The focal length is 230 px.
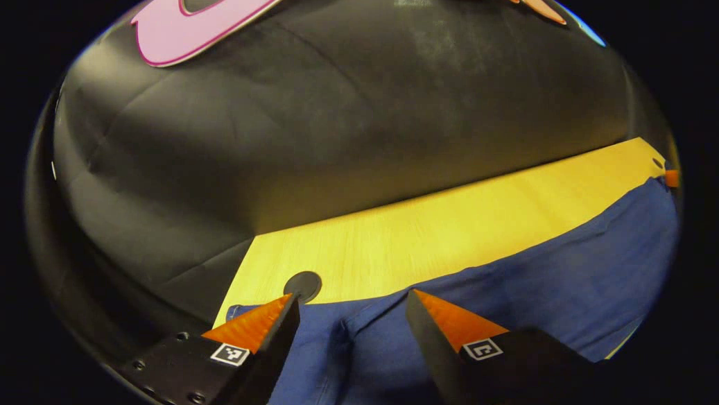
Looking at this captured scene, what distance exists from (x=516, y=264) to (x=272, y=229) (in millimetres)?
357

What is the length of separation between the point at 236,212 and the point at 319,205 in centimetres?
13.8

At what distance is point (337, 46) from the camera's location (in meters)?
0.180

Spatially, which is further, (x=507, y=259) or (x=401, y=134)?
(x=401, y=134)

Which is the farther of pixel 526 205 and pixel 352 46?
pixel 526 205

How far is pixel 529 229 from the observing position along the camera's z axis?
22.5 centimetres

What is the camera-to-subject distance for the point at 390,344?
0.558ft

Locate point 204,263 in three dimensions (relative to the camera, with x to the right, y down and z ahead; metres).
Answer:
(-0.311, 0.138, 0.354)

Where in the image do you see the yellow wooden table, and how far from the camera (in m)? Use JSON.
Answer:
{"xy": [433, 231], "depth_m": 0.275}

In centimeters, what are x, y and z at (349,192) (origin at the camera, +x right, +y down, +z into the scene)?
(-1.5, -1.6, 31.6)

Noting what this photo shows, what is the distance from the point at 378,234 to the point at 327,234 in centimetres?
7.9

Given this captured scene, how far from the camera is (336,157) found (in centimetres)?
27.5

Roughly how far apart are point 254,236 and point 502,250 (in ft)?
1.284

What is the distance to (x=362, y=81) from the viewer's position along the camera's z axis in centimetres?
21.1

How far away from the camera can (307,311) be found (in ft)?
0.721

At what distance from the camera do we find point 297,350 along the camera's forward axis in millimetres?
176

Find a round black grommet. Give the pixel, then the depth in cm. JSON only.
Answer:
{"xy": [303, 284], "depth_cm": 26.1}

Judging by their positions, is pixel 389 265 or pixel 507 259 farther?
pixel 389 265

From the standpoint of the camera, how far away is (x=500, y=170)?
303mm
